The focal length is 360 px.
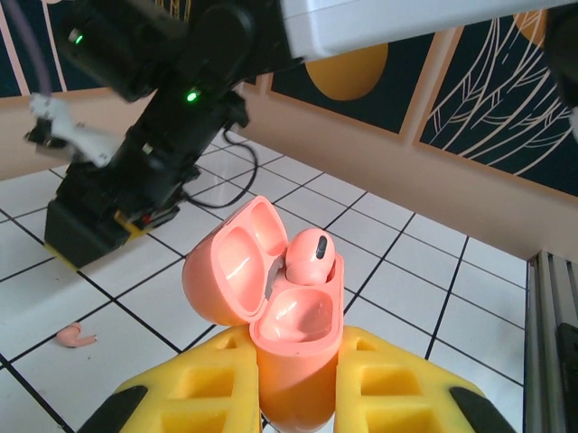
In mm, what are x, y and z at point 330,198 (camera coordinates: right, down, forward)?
(80, -36, 656)

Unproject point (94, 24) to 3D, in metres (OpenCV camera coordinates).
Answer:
(-0.133, -0.134, 0.244)

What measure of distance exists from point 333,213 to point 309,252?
0.513 m

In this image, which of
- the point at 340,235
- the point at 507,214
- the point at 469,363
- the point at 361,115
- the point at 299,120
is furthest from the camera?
the point at 299,120

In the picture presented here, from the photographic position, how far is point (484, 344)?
1.379ft

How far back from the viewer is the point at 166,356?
0.331 metres

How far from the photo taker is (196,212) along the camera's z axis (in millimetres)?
537

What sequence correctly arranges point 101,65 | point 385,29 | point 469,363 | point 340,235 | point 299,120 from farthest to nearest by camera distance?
point 299,120 → point 340,235 → point 469,363 → point 101,65 → point 385,29

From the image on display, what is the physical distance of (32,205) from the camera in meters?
0.477

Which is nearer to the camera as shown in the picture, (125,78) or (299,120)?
(125,78)

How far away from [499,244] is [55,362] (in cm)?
71.9

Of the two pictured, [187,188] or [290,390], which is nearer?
[290,390]

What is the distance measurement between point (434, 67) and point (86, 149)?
1.929 feet

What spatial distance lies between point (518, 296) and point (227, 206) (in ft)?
1.491

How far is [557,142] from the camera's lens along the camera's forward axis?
0.579 meters

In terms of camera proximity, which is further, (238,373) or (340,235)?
(340,235)

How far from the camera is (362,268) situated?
0.500m

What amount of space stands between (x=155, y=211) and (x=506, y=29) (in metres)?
0.604

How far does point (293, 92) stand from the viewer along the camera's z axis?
0.789 meters

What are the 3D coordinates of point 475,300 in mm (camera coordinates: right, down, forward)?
(258, 113, 486)

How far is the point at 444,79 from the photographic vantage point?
0.631m

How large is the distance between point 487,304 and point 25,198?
65.0 cm

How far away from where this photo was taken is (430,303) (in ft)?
1.524
